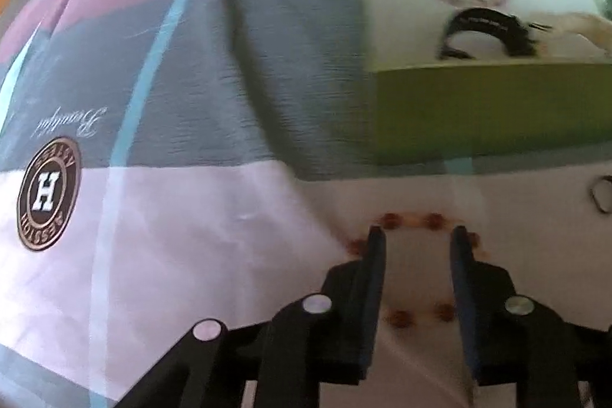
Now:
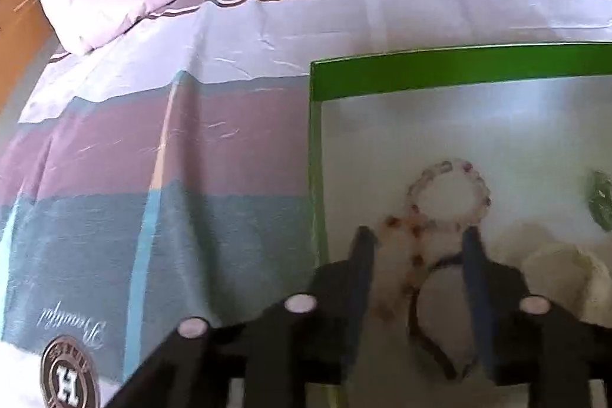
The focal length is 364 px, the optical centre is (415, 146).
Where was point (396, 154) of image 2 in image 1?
out of view
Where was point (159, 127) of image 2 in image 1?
out of view
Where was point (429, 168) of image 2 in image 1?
out of view
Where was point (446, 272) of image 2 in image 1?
[473, 34]
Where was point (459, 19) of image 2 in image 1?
out of view
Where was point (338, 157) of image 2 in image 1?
out of view
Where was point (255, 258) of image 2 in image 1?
[282, 23]
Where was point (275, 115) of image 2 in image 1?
out of view
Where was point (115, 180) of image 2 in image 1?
out of view
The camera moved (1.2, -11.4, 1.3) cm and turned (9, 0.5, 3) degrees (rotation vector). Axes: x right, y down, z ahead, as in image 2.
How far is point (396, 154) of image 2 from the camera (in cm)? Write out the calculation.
Match in image 1: out of view, so can't triangulate
Estimated depth ≈ 26.2 cm
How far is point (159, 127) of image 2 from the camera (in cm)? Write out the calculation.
Match in image 1: out of view, so can't triangulate
Estimated depth ≈ 27.2 cm
